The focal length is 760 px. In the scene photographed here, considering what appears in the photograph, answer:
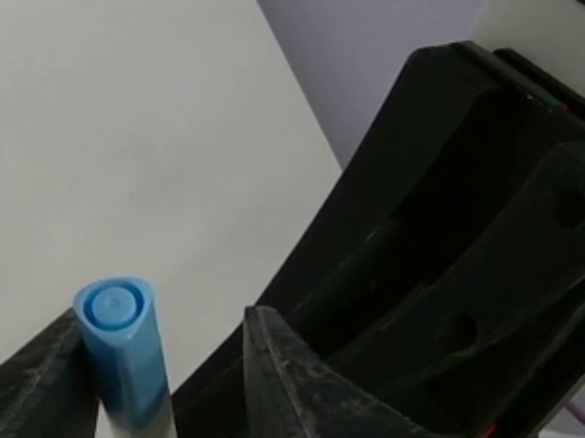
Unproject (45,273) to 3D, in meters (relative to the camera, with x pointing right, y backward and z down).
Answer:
(-0.140, -0.414, 0.031)

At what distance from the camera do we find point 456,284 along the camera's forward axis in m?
0.162

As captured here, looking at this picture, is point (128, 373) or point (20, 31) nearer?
point (128, 373)

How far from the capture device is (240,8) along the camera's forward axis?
68.2 centimetres

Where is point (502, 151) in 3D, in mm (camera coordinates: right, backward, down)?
(46, -174, -15)

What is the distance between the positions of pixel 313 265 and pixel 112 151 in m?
0.341

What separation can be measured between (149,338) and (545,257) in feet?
0.267

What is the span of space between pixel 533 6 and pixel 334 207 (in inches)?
2.44

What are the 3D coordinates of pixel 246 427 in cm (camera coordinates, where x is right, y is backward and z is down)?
(-1.1, -17.7, 4.9)

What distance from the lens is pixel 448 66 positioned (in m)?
0.172

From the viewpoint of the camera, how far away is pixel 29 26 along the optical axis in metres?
0.463

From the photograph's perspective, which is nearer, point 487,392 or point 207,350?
point 487,392

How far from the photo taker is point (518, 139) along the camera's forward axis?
0.171 m

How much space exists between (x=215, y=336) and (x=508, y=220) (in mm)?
378

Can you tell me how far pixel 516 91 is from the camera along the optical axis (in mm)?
170

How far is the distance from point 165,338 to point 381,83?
0.379 metres

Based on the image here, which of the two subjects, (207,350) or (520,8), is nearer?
(520,8)

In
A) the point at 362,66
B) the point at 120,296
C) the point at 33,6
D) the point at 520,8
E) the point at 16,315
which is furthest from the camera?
the point at 362,66

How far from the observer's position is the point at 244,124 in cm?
62.8

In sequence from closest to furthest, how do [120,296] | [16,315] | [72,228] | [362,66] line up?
[120,296]
[16,315]
[72,228]
[362,66]

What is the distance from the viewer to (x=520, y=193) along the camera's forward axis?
0.521 feet

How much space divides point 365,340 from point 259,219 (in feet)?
1.440

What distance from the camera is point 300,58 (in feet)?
2.523
